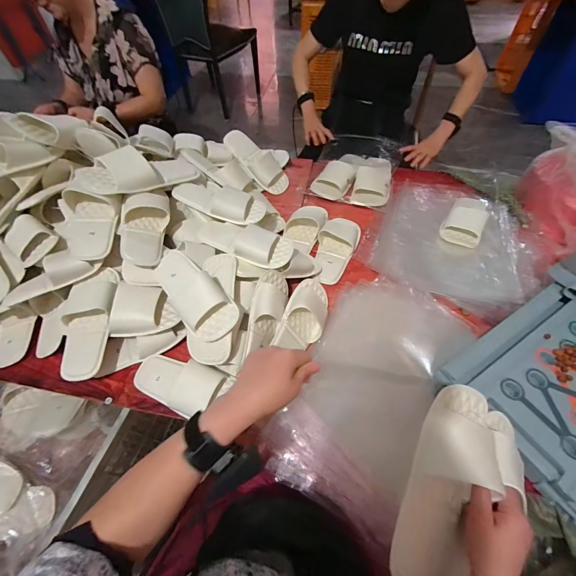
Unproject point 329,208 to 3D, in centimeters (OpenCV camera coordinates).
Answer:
(13.1, -24.9, 93.9)

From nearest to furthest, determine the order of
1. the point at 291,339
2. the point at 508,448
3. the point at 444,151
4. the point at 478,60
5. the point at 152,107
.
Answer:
the point at 508,448
the point at 291,339
the point at 478,60
the point at 152,107
the point at 444,151

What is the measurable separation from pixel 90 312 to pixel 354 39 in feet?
3.707

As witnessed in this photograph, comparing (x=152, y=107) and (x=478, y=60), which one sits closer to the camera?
(x=478, y=60)

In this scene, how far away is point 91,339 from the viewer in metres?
0.594

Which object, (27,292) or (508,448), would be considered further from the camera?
(27,292)

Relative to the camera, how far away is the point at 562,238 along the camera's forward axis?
2.696ft

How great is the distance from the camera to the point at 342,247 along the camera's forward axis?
82.0 cm

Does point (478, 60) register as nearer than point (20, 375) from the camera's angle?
No

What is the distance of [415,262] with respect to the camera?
30.74 inches

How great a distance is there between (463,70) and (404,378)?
103.1cm

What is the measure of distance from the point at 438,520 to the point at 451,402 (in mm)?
150

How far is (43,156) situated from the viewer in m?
0.695

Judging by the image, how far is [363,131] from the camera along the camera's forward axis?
1206 millimetres

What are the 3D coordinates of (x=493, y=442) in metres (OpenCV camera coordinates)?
(0.280, 0.211, 0.407)

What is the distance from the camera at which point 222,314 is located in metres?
0.564

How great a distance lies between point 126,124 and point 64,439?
116.9 cm

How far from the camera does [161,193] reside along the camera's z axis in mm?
757

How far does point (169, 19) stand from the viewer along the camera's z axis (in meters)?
1.862

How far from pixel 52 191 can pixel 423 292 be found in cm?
89.3

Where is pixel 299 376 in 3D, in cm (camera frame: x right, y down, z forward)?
(1.5, 11.3, 38.3)

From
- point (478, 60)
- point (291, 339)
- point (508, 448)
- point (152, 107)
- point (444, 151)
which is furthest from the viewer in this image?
point (444, 151)

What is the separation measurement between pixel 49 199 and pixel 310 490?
2.758ft
